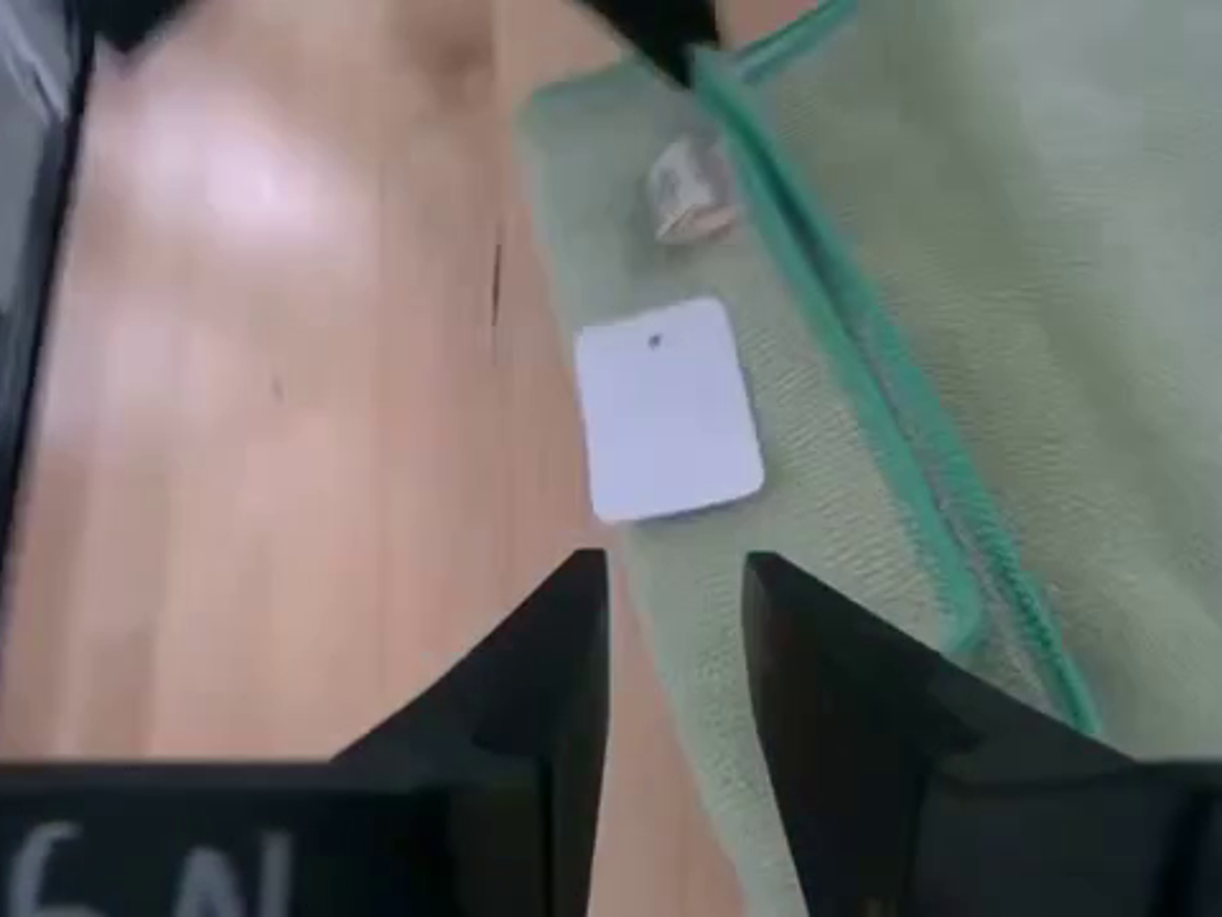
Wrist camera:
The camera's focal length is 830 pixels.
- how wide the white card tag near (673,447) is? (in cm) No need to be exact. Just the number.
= 4
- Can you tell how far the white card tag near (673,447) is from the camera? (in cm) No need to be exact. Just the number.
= 19
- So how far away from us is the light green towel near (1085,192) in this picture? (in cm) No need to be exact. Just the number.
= 17
